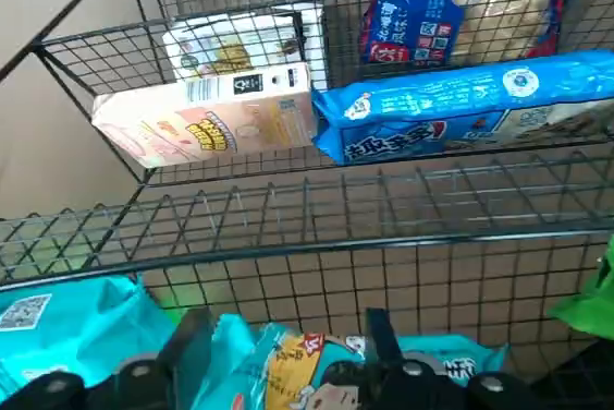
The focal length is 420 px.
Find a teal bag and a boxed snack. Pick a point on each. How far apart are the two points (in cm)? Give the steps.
Teal bag: at (80, 327), depth ≈ 16.4 cm
Boxed snack: at (249, 111), depth ≈ 29.8 cm
Gap in the image plane ≈ 11.5 cm
Depth gap = 29.8 - 16.4 = 13.4 cm
Total distance = sqrt(gap in the image plane^2 + depth gap^2) = sqrt(11.5^2 + 13.4^2) = 17.7 cm
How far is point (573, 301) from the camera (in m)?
0.148
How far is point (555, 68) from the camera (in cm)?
28.1
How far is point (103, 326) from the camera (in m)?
0.190
